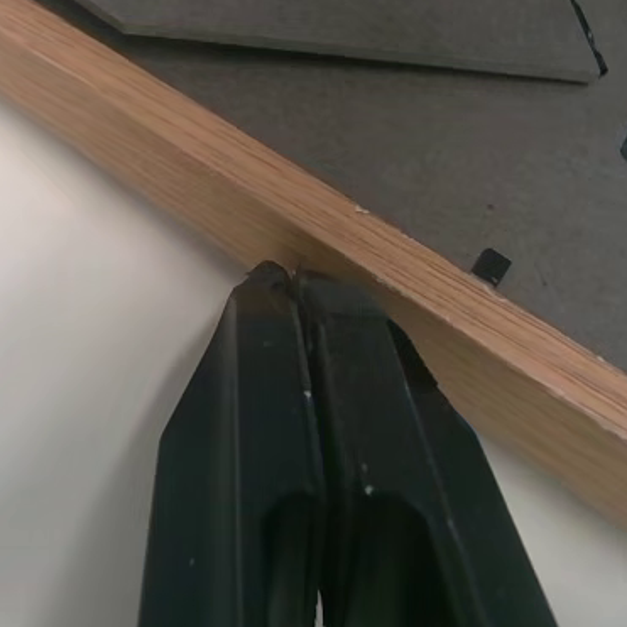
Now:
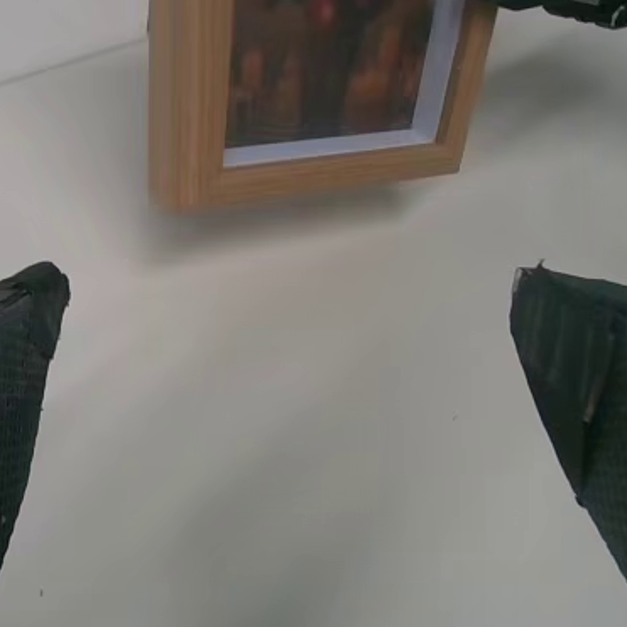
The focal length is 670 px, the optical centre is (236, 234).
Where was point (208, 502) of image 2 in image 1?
out of view
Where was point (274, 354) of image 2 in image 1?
[106, 388]
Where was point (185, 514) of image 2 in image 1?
out of view
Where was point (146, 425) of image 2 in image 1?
out of view
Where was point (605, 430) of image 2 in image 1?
on the gripper
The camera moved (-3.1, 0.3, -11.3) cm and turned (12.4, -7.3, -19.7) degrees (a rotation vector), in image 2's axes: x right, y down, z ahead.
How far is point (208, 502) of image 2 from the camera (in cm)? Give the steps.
In image 1: out of view, so can't triangulate
Depth ~ 18.0 cm
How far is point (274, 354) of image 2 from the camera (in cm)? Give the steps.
In image 1: (106, 388)
Lens distortion: small
Corrected for the turn = (106, 388) rotated by (-12.4, 7.3, 19.7) degrees = (114, 501)
Disparity in x = 114 - 274 = -160 px
Pixels from centre = 114 - 236 = -122 px
Depth = (focal length * move right - pixels from centre * move ahead) / disparity = (670 * (-3.1) - (-122) * (-11.3)) / (-160) = (-2077 - 1378.6) / (-160) = -3455.6 / (-160) = 21.6 cm
